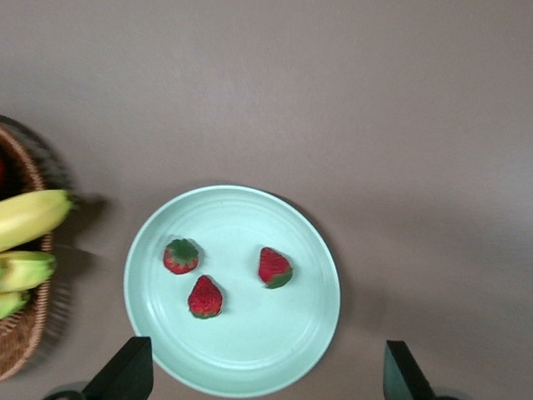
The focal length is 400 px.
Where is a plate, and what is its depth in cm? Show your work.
Pixel: (270, 370)
Edges: (170, 200), (295, 381)
Size in pixels = sqrt((295 - 170)**2 + (381 - 200)**2) = 220 px
Physical size ~ 19.8 cm
Depth = focal length * physical size / size in pixels = 400 * 19.8 / 220 = 36.0 cm
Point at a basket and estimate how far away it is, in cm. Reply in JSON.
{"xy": [5, 363], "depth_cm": 38.9}
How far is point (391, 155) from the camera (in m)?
0.347
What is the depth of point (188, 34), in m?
0.350
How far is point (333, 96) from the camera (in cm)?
34.5
